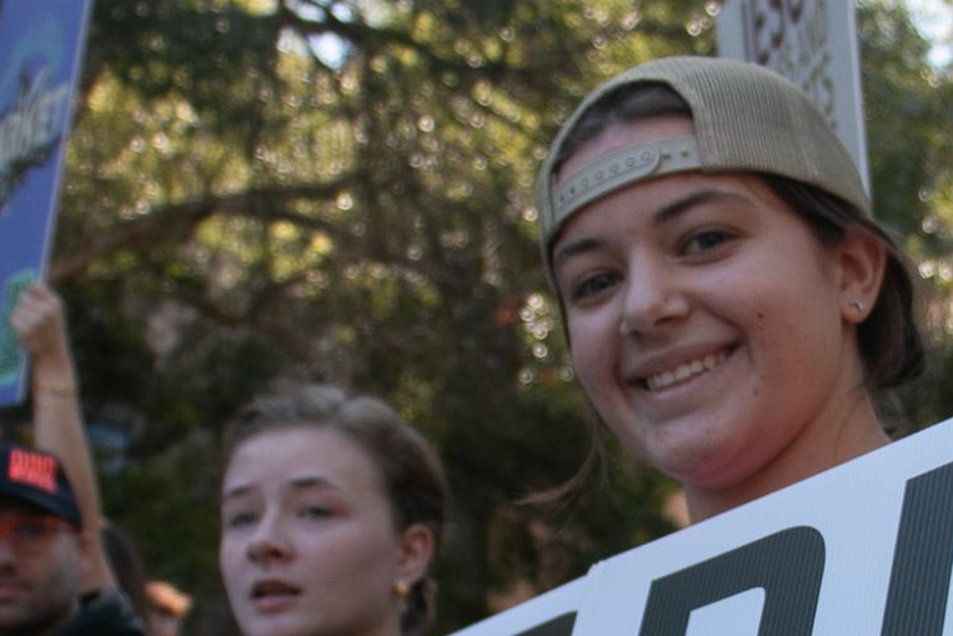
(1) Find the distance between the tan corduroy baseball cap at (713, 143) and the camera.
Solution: around 1.54m
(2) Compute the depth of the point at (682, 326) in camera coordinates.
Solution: around 1.54m
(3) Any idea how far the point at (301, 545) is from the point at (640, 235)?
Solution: around 0.59m
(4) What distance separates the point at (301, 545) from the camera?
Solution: around 2.02m
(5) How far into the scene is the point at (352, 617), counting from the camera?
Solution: around 2.02m
